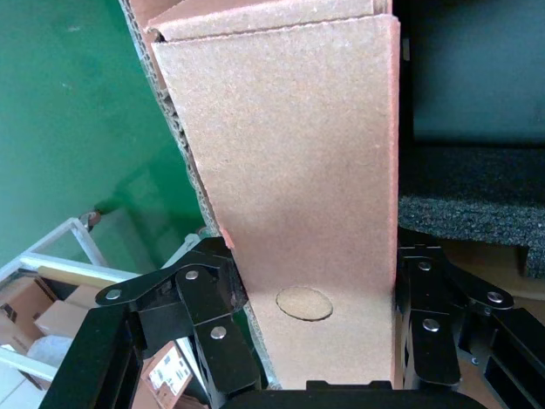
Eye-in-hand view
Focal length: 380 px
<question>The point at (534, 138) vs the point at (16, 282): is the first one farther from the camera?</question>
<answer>no</answer>
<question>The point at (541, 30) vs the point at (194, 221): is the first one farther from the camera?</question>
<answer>no</answer>
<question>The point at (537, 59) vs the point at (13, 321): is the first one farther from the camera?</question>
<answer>no</answer>
